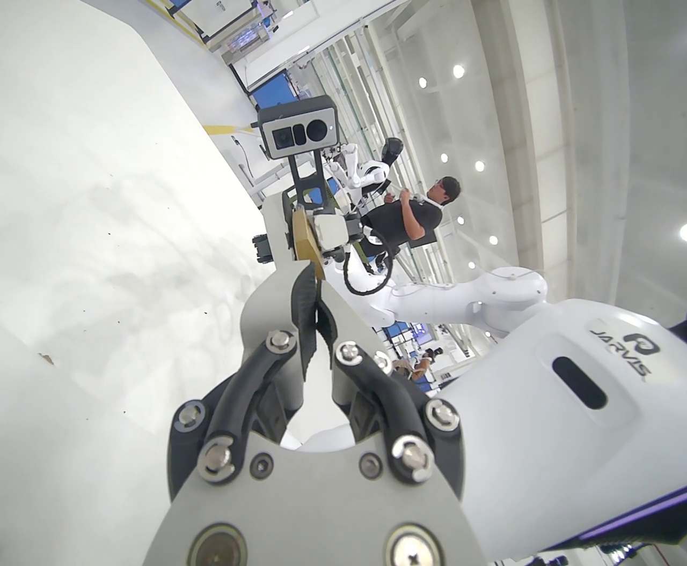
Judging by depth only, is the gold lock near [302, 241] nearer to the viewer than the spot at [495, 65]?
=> yep
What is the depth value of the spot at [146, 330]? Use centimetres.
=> 21.5 cm.
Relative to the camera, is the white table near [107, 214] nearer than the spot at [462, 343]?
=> yep
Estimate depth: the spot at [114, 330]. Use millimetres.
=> It's about 189 mm away.
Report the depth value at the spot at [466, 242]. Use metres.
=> Around 5.415 m.
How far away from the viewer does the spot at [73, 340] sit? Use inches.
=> 6.3 in.
